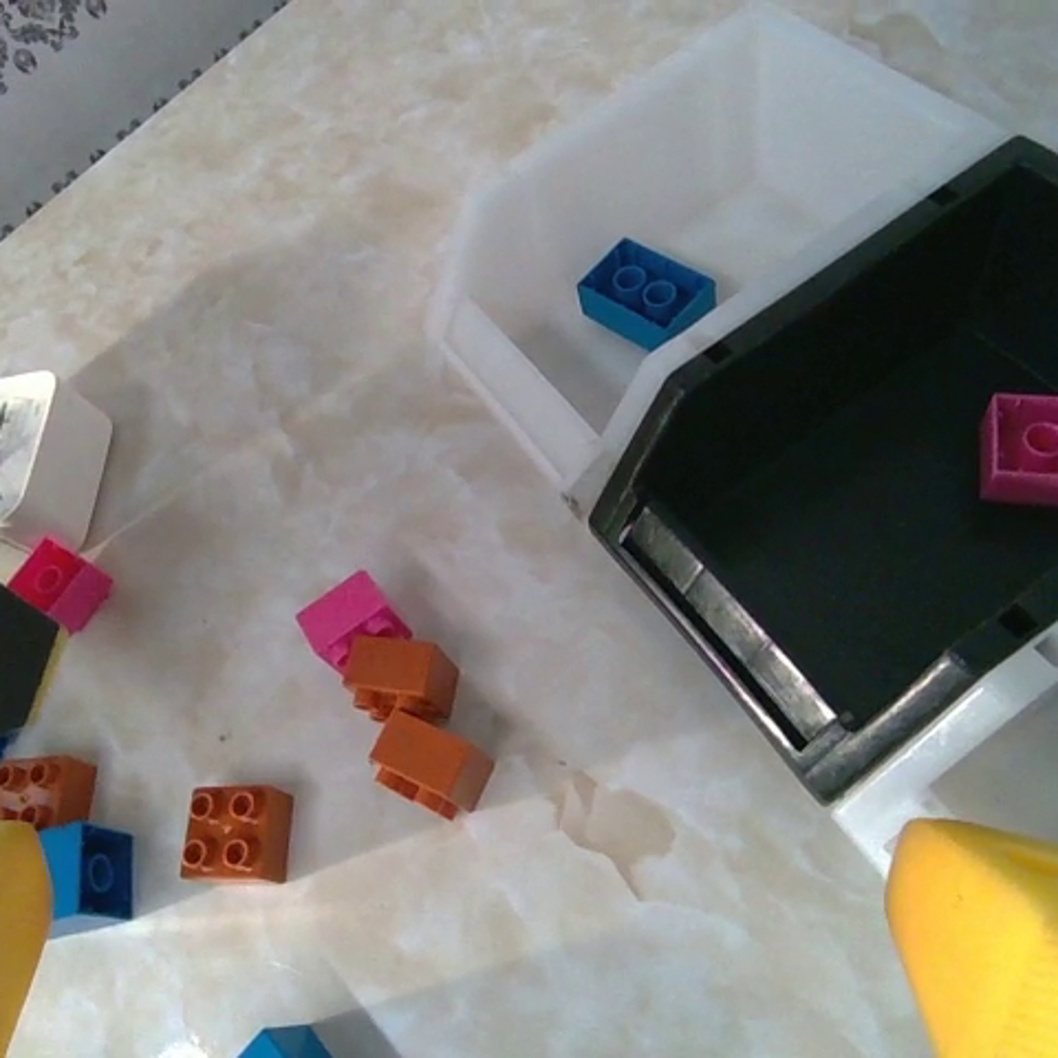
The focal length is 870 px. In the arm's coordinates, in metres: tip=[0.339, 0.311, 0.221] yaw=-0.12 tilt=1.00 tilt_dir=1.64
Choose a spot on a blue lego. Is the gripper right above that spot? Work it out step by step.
Blue lego: pixel (644, 296)
Going straight down, the gripper lands at: (651, 977)
Offset right in the picture ≈ 0.027 m
Offset up in the picture ≈ 0.247 m
Picture right, in the arm's axes = (cos(yaw), sin(yaw)) = (cos(-0.12), sin(-0.12)) = (0.993, -0.120)
Picture up, in the arm's axes = (-sin(yaw), cos(yaw)) = (0.120, 0.993)
Move = offset right × picture right + offset up × picture up = 0.027 × (0.993, -0.120) + 0.247 × (0.120, 0.993) = (0.056, 0.242) m
New position = tip + move = (0.339, 0.311) + (0.056, 0.242) = (0.395, 0.553) m
Distance to move = √(0.056² + 0.242²) = 0.248 m
Lined up (within 0.02 m)? 0.248 ≥ 0.02, so no
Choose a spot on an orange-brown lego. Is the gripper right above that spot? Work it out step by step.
Orange-brown lego: pixel (236, 832)
Going straight down, the gripper lands at: (651, 977)
Offset right in the picture ≈ -0.138 m
Offset up in the picture ≈ 0.047 m
Picture right, in the arm's axes = (cos(yaw), sin(yaw)) = (cos(-0.12), sin(-0.12)) = (0.993, -0.120)
Picture up, in the arm's axes = (-sin(yaw), cos(yaw)) = (0.120, 0.993)
Move = offset right × picture right + offset up × picture up = -0.138 × (0.993, -0.120) + 0.047 × (0.120, 0.993) = (-0.131, 0.063) m
New position = tip + move = (0.339, 0.311) + (-0.131, 0.063) = (0.208, 0.374) m
Distance to move = √((-0.131)² + 0.063²) = 0.145 m
Lined up (within 0.02 m)? 0.145 ≥ 0.02, so no
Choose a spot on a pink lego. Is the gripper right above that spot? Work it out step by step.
Pink lego: pixel (1041, 441)
Going straight down, the gripper lands at: (651, 977)
Offset right in the picture ≈ 0.148 m
Offset up in the picture ≈ 0.156 m
Picture right, in the arm's axes = (cos(yaw), sin(yaw)) = (cos(-0.12), sin(-0.12)) = (0.993, -0.120)
Picture up, in the arm's axes = (-sin(yaw), cos(yaw)) = (0.120, 0.993)
Move = offset right × picture right + offset up × picture up = 0.148 × (0.993, -0.120) + 0.156 × (0.120, 0.993) = (0.166, 0.137) m
New position = tip + move = (0.339, 0.311) + (0.166, 0.137) = (0.505, 0.448) m
Distance to move = √(0.166² + 0.137²) = 0.215 m
Lined up (within 0.02 m)? 0.215 ≥ 0.02, so no
